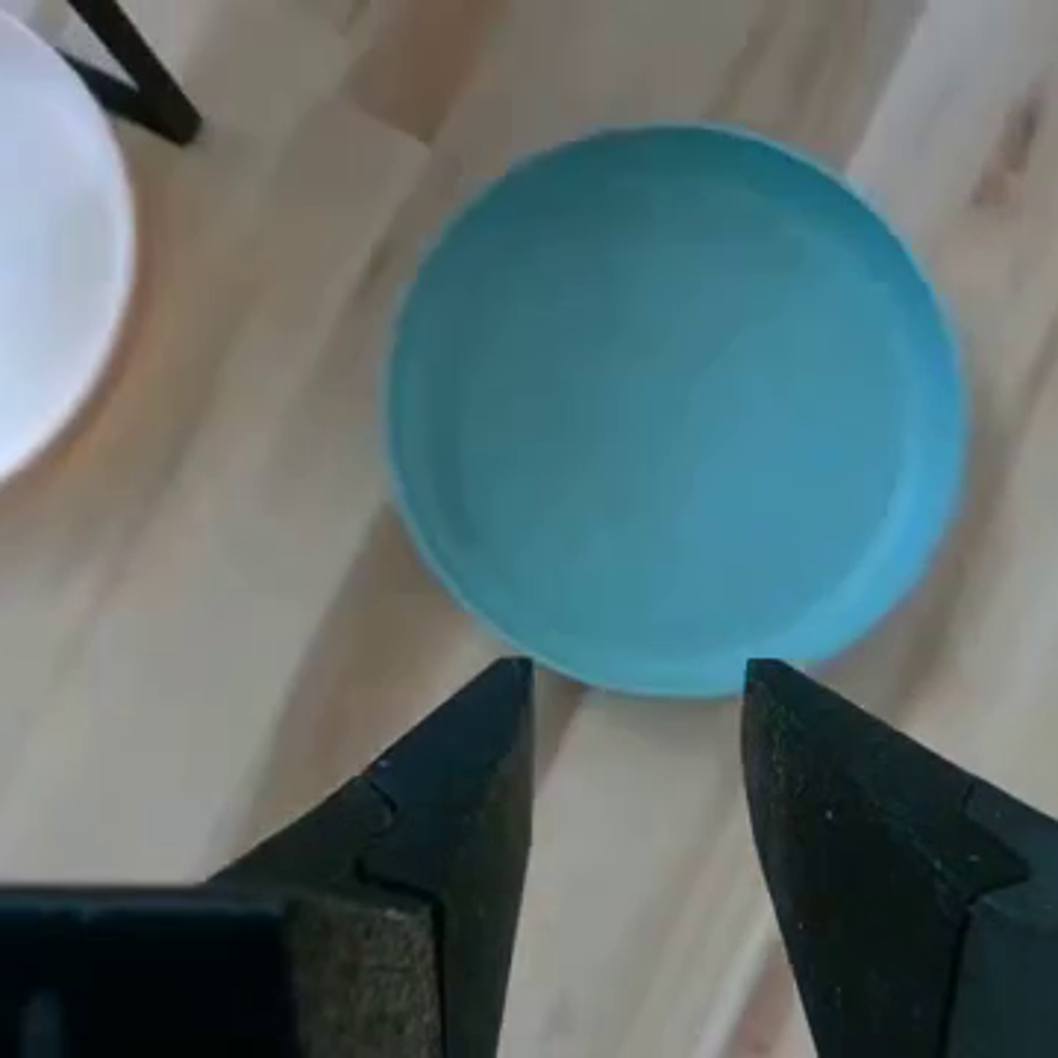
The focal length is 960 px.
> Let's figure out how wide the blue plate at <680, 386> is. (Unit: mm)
~187 millimeters
